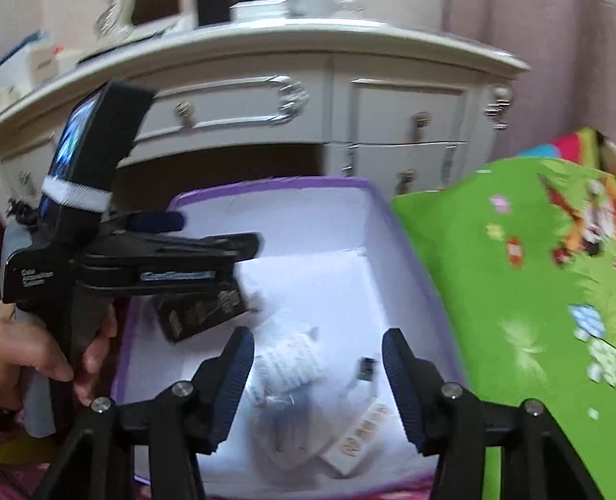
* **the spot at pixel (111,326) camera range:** 15.2 cm
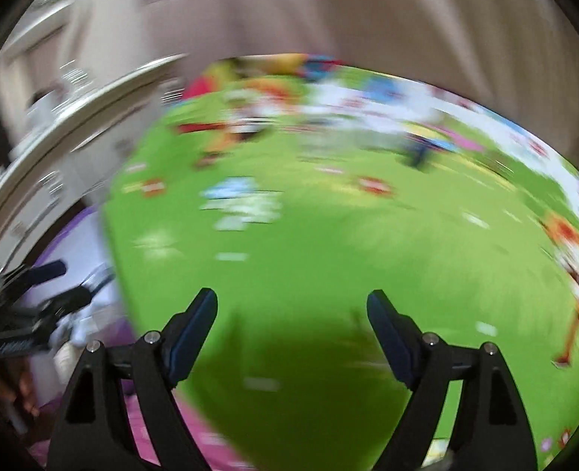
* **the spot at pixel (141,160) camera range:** 27.8 cm
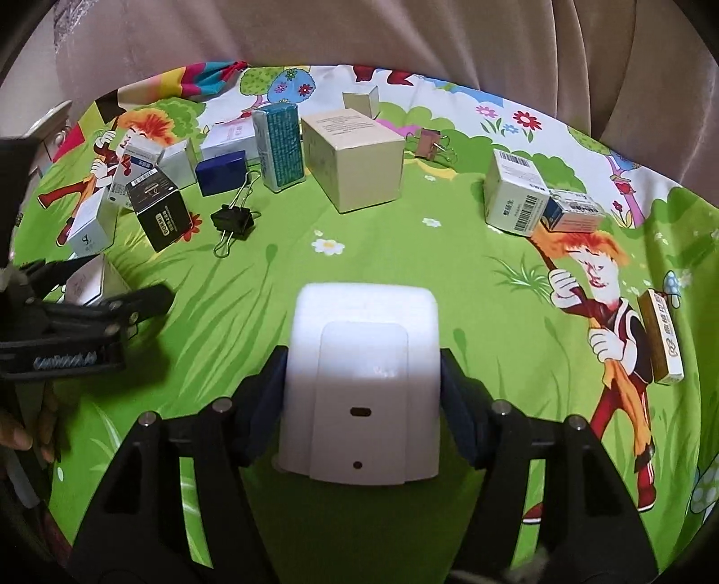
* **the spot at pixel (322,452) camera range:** 8.5 cm
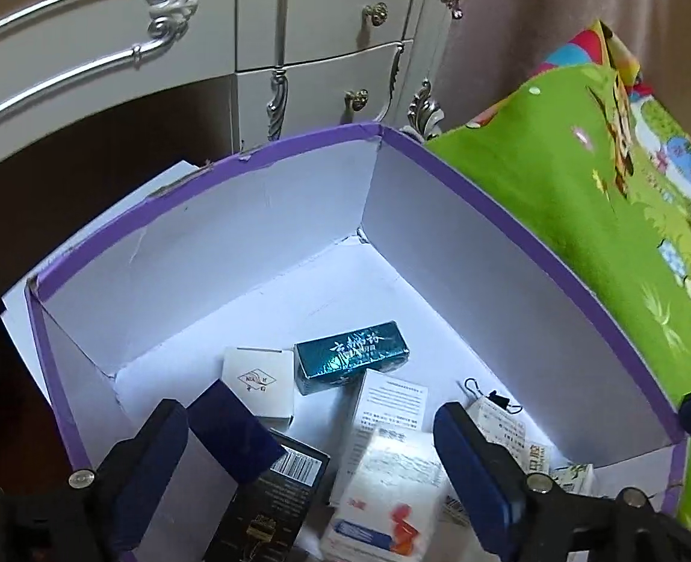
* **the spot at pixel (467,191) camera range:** 21.8 cm
